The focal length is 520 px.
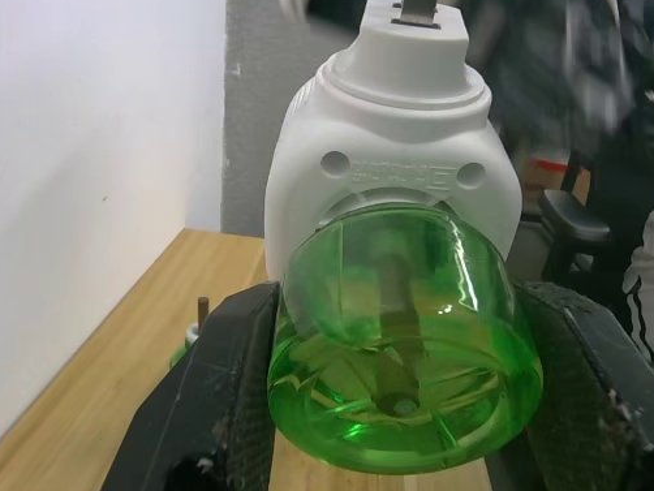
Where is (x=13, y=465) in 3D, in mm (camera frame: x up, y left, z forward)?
(-122, 173, 287)

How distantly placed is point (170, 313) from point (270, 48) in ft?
1.22

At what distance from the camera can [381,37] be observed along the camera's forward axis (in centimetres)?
8.3

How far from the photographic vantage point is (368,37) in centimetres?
8.5

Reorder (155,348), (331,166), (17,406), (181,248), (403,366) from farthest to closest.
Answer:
(181,248), (155,348), (17,406), (331,166), (403,366)

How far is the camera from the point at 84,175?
35.8 centimetres

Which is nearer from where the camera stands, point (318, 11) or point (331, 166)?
point (331, 166)

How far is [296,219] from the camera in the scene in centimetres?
9.8

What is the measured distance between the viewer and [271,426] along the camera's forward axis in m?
0.08

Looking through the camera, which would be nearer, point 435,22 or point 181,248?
point 435,22

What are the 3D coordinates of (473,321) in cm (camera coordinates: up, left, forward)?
(-1.0, -2.0, 7.0)

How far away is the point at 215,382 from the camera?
0.07 meters

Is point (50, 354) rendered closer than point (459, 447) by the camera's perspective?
No

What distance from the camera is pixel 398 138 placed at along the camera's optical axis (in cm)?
8.8

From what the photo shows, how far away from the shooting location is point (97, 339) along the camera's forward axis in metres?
0.39

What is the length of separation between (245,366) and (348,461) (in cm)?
2.6

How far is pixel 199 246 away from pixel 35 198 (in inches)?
10.19

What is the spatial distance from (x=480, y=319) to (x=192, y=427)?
0.04m

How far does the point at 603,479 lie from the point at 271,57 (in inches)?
25.82

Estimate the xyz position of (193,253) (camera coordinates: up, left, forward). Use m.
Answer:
(-0.008, 0.141, 0.547)

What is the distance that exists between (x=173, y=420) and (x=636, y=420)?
0.05 meters

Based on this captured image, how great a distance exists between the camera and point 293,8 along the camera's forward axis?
160mm

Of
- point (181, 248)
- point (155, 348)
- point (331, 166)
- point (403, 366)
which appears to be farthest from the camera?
point (181, 248)
